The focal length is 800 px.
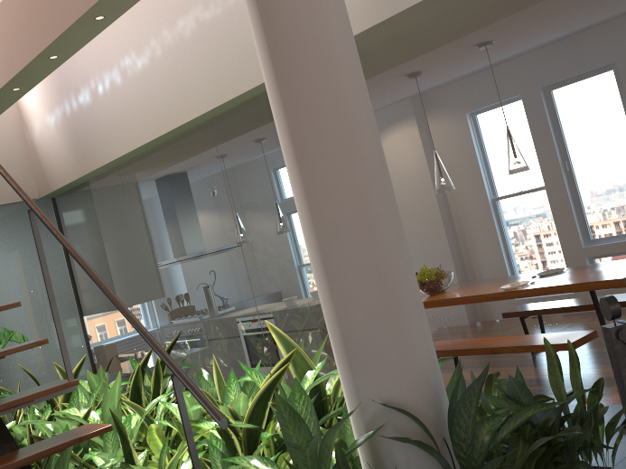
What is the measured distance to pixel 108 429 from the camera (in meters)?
2.82

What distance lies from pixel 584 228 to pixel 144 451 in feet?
18.7

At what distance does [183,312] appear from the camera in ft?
17.1

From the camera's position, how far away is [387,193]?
257 centimetres

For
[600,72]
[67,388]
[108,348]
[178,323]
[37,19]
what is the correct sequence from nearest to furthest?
[67,388] < [37,19] < [178,323] < [108,348] < [600,72]

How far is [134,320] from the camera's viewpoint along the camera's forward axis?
2577 millimetres

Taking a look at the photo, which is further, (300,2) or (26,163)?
(26,163)

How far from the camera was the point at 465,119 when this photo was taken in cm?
889

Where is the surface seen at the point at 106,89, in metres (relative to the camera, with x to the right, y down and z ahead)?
(-1.34, -0.93, 5.11)

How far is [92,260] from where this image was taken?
6.07 meters

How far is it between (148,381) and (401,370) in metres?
2.92

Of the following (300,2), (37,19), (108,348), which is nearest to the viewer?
(300,2)

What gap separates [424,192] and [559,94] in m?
2.01

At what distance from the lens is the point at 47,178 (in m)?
6.05

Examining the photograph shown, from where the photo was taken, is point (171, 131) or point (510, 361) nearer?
point (171, 131)

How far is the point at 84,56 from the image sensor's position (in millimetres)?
5249

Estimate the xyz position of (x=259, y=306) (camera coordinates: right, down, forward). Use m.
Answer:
(-0.30, 0.41, 4.56)

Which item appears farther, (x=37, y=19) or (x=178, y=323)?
(x=178, y=323)

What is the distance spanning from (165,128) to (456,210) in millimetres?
5232

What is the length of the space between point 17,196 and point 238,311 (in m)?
2.43

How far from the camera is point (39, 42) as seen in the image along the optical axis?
397 cm

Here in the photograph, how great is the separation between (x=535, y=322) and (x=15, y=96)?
579cm

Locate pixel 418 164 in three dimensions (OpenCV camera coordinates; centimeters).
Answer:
(124, -82, 937)
